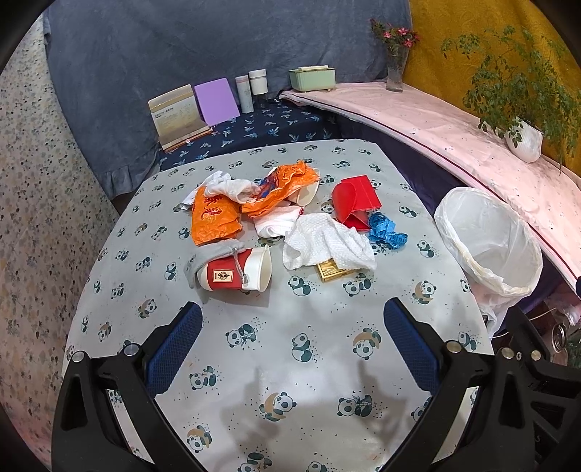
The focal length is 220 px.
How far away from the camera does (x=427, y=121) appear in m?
0.570

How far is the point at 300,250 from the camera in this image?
0.260m

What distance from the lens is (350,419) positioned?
0.521ft

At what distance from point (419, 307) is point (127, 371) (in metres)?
0.280

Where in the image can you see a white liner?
[488,240]

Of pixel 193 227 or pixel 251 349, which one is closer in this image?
pixel 251 349

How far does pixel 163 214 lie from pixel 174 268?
0.541ft

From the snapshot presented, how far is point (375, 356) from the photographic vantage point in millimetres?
201

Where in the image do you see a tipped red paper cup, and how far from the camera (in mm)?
[232,271], 239 mm

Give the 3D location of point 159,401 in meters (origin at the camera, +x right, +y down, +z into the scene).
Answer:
(-0.156, 0.196, 0.175)

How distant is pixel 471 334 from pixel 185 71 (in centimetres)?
119.6

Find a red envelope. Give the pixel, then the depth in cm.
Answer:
[354, 203], 29.8 cm

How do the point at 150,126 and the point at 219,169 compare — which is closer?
the point at 219,169

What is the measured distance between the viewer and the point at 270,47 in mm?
766

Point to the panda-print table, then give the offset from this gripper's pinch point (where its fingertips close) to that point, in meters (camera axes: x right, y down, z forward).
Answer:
[291,363], offset (0.000, 0.100, 0.079)

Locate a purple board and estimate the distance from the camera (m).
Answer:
[216, 100], 0.838 m

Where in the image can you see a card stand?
(178, 113)

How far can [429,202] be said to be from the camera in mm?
682

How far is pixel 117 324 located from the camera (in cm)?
24.8

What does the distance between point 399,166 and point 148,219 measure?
79.8 centimetres

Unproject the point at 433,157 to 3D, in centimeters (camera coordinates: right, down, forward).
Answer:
(34.5, -19.1, 44.2)

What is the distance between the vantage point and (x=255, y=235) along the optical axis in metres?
0.340

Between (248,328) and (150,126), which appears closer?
(248,328)
